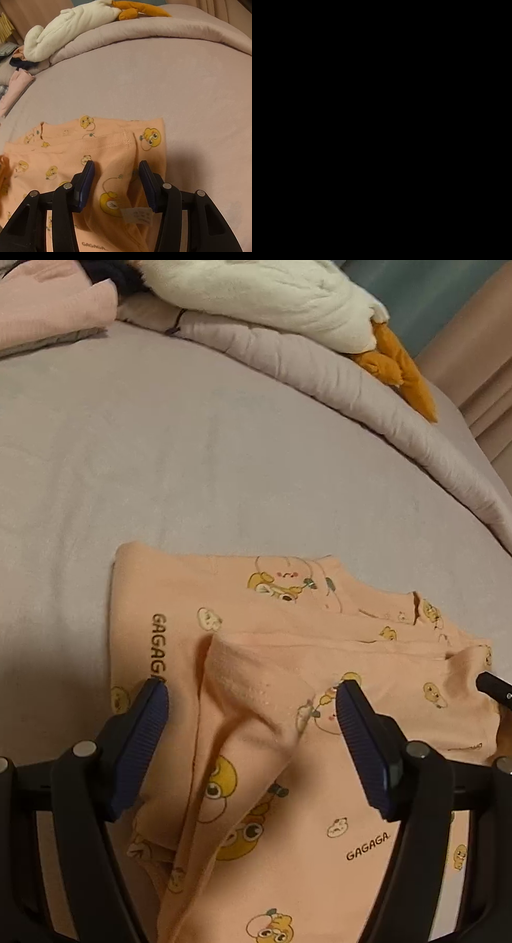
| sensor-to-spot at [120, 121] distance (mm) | 165 |
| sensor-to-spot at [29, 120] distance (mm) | 255 |
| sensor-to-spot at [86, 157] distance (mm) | 136 |
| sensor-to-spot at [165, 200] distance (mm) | 67 |
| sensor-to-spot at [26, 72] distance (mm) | 385 |
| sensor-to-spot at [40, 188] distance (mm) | 127 |
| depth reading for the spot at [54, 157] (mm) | 156 |
